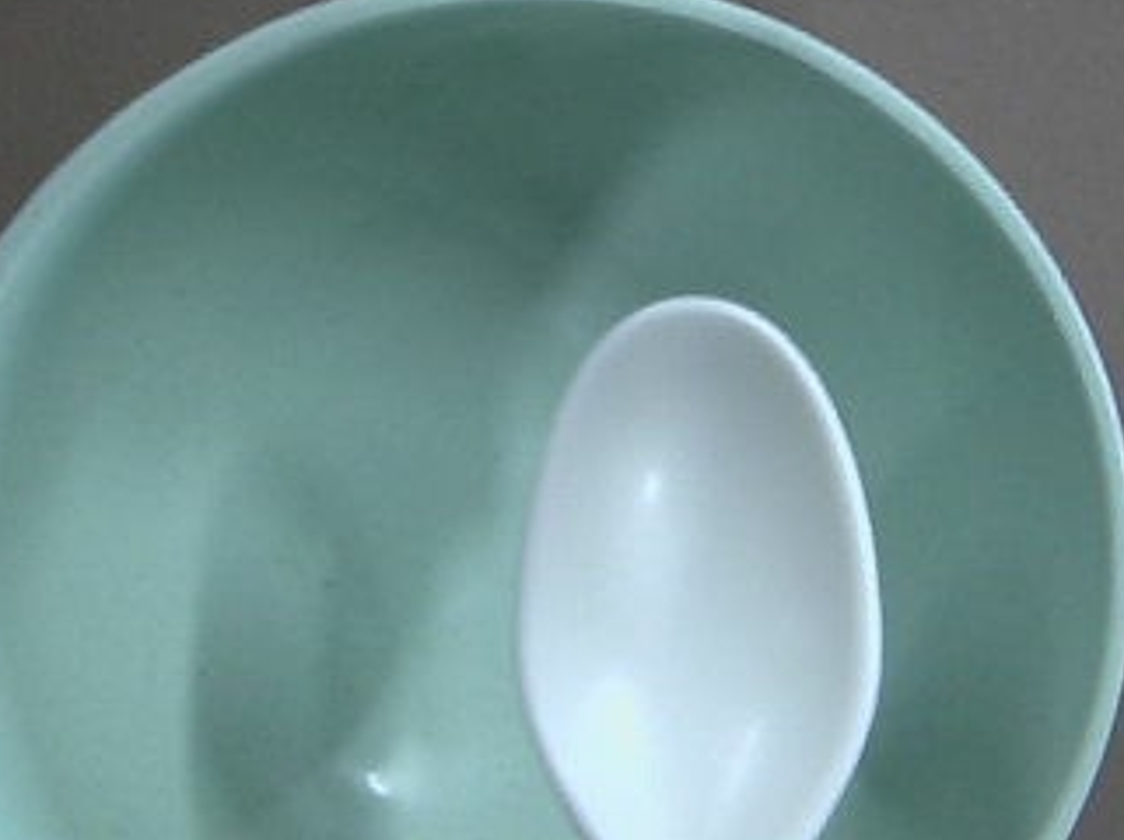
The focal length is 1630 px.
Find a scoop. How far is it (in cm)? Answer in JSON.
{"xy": [698, 631], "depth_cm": 15.3}
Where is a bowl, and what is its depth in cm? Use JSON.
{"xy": [246, 376], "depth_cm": 21.2}
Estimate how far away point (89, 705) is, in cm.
19.7
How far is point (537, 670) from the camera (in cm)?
15.2
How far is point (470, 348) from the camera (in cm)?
22.1
